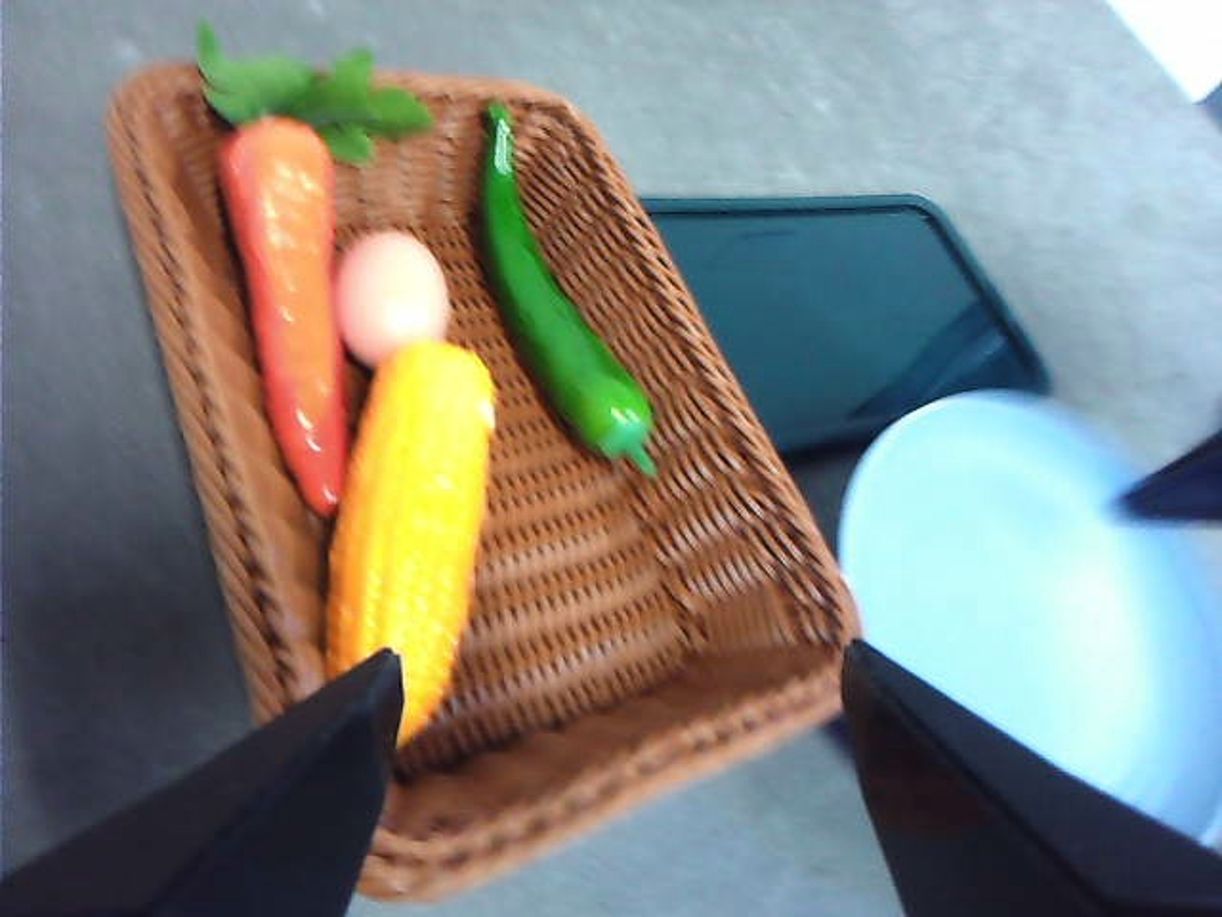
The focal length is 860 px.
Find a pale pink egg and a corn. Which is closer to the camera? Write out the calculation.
Pale pink egg: pixel (392, 291), depth ≈ 32.9 cm
Corn: pixel (411, 526), depth ≈ 27.5 cm
Comparison: 27.5 < 32.9
Closer: corn
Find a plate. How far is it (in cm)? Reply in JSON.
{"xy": [1012, 595], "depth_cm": 43.1}
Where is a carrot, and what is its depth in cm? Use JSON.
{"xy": [289, 287], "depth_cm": 31.0}
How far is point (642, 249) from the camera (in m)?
0.378
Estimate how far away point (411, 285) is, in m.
0.332
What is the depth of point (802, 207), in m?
0.538
